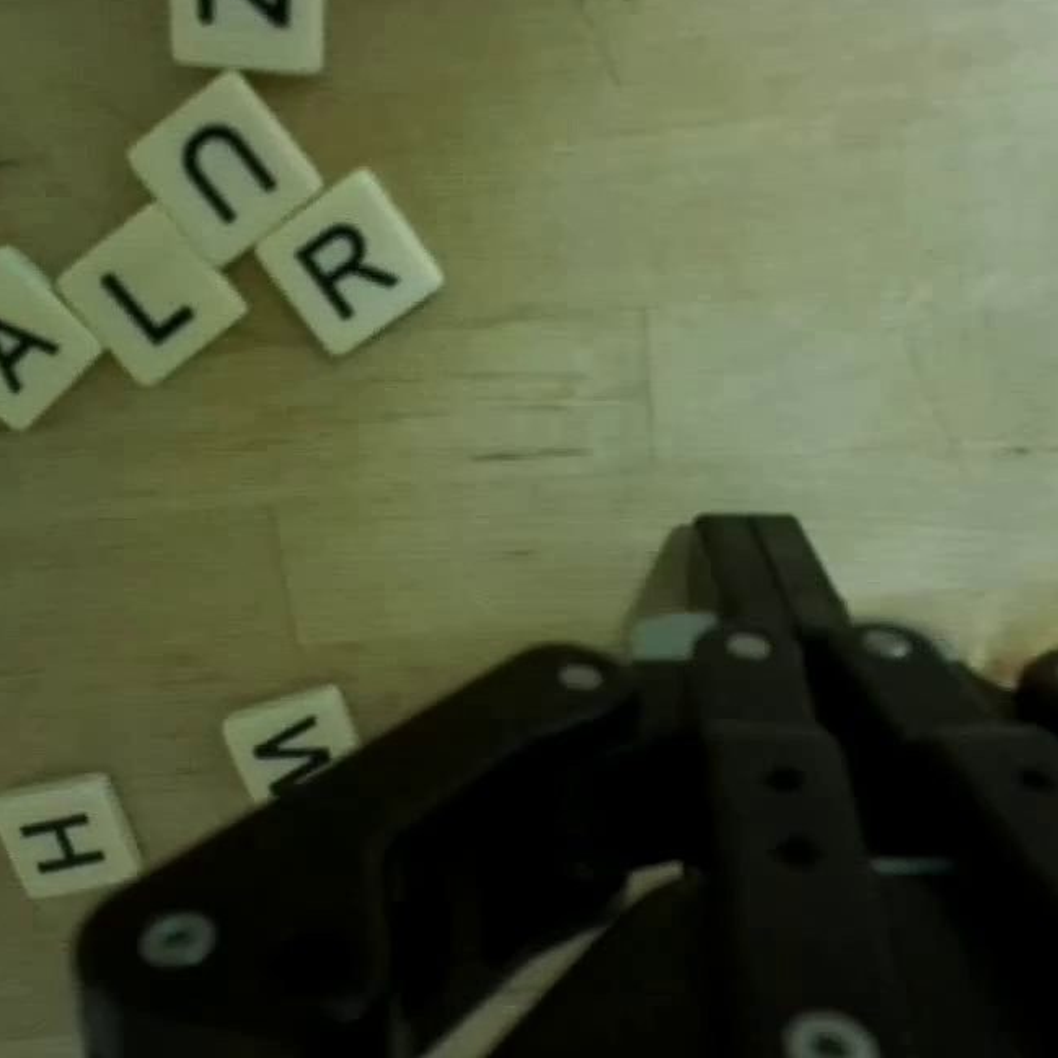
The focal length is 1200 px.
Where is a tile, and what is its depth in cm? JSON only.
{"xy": [344, 256], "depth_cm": 15.8}
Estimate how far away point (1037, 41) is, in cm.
15.2
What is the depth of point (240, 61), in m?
0.150
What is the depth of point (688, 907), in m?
0.090
